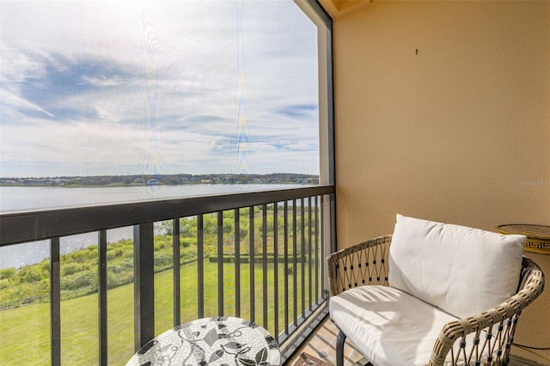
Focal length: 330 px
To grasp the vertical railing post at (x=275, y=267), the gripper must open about 0.02 meters.
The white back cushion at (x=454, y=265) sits 1.43 meters from the camera.
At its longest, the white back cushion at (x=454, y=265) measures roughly 0.56 meters.
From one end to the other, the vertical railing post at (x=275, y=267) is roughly 0.77 meters.
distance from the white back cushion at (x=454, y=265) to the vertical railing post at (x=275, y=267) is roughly 0.88 meters
